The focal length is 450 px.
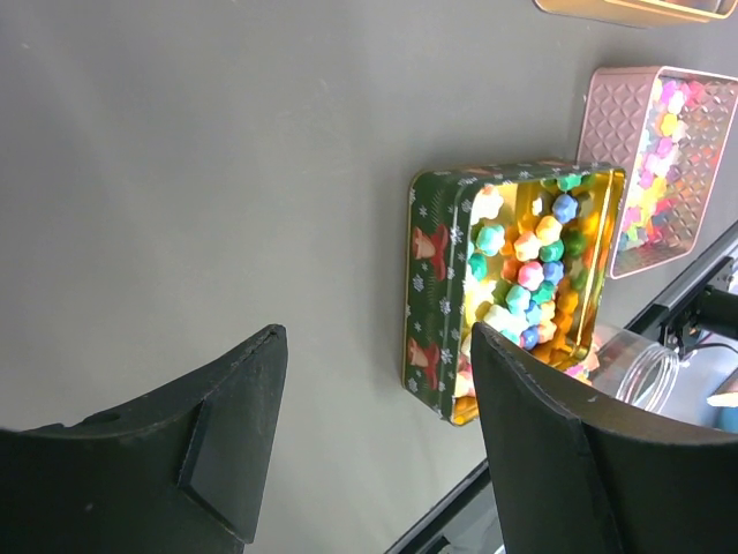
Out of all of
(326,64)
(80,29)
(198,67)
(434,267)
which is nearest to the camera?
(80,29)

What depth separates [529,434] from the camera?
3.55 inches

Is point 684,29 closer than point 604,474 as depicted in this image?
No

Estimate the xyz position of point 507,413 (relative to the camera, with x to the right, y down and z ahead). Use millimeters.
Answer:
(31, 32, 106)

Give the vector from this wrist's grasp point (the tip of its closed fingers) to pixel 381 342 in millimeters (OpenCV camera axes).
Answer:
(3, 26, 168)

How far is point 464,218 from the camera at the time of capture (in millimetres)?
255

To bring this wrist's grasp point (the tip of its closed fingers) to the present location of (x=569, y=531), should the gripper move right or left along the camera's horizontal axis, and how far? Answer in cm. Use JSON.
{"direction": "right", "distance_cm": 3.1}

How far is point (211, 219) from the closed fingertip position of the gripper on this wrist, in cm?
12.0

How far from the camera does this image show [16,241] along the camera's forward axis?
18.0cm

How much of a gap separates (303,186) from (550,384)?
0.185 meters

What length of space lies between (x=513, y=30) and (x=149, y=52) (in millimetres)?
229

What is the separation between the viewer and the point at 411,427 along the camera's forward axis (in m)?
0.369

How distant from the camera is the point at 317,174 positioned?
0.248 m

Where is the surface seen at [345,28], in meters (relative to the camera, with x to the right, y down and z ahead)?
(-0.015, -0.129, 0.231)

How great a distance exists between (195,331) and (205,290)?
2.3cm

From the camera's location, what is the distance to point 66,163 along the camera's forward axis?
0.595 feet

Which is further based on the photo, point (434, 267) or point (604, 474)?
point (434, 267)

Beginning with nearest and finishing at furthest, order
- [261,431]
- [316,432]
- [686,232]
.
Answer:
[261,431], [316,432], [686,232]

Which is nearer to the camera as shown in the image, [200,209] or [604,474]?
[604,474]

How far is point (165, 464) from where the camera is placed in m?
0.067

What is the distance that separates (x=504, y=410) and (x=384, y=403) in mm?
242

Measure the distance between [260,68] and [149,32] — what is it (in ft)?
0.159

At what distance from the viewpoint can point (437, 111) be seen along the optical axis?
282 mm

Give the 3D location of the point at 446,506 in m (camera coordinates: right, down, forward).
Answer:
(0.071, 0.226, 0.443)

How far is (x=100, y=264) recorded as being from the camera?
7.88 inches

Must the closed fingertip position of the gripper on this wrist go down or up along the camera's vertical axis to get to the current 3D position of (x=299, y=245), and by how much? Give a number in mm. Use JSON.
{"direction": "up", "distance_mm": 37}

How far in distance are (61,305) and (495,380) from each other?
0.187 meters
